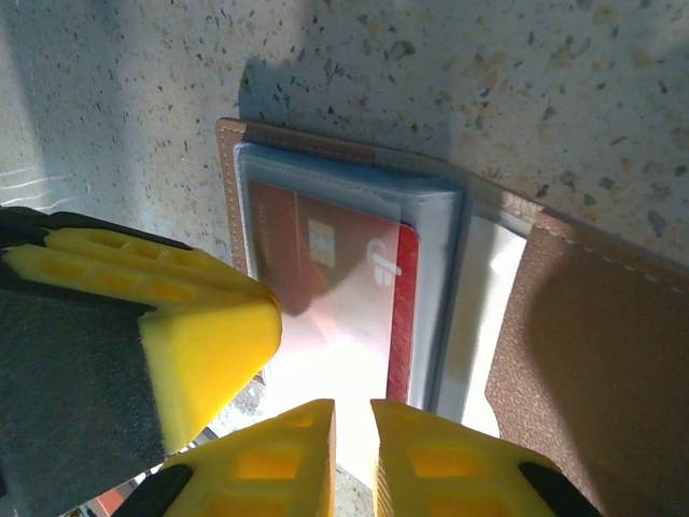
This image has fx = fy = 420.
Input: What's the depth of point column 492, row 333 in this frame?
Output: 0.097 metres
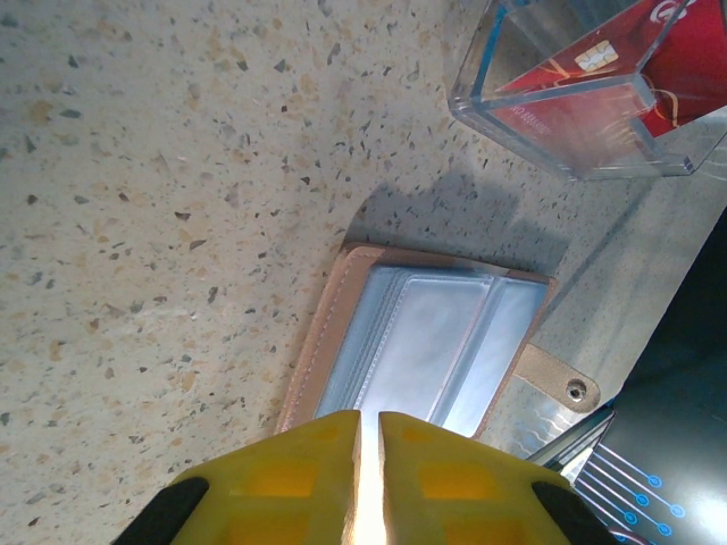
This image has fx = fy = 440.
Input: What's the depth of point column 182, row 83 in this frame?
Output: 0.081 metres
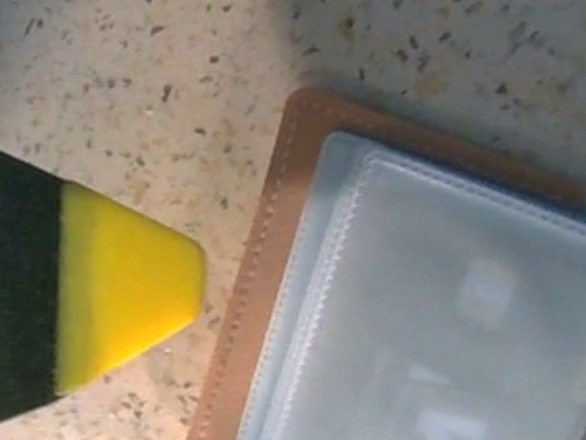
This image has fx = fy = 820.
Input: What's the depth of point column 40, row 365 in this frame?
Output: 0.126 metres
